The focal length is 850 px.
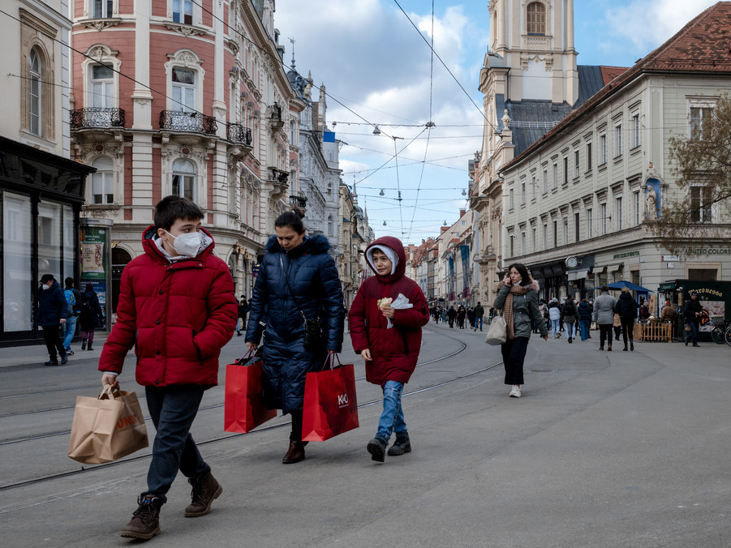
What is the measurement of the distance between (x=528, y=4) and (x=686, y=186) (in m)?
40.5

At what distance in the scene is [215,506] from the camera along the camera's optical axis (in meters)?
5.26

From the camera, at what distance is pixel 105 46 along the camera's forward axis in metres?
35.6

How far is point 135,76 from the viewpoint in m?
35.4

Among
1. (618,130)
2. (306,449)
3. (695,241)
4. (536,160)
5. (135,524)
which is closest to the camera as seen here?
(135,524)

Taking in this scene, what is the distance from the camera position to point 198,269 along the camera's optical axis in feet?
15.2

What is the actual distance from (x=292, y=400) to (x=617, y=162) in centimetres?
3938

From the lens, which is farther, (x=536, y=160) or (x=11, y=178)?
(x=536, y=160)

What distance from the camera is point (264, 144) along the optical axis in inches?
1934

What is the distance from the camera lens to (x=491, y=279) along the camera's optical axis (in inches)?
3029

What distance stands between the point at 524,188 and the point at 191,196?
109ft

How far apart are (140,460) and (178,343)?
2867mm

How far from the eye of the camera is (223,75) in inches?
1480

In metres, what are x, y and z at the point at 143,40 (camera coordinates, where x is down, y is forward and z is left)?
(-9.70, 35.46, 9.25)

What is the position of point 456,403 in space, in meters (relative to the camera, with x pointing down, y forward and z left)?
(1.60, 10.52, -1.12)

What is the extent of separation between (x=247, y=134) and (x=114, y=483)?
116 feet

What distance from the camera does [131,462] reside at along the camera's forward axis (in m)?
6.92

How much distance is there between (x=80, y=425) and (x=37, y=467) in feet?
8.16

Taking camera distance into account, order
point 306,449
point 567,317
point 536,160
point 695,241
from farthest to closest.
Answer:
point 536,160, point 695,241, point 567,317, point 306,449

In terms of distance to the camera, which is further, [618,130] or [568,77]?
[568,77]

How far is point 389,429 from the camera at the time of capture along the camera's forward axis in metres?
6.62

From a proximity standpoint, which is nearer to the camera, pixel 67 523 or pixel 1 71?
pixel 67 523

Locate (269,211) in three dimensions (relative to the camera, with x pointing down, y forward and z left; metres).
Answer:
(-3.81, 51.60, 5.80)
